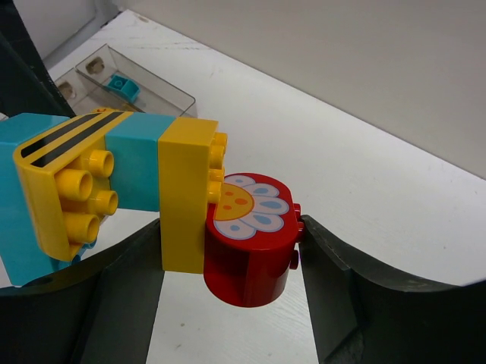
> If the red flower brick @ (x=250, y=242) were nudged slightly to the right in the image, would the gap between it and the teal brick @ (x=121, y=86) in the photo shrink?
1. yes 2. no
2
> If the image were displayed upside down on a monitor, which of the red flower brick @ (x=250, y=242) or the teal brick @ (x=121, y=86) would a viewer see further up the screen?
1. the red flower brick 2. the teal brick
1
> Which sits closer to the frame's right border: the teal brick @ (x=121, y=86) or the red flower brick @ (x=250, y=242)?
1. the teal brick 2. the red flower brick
2
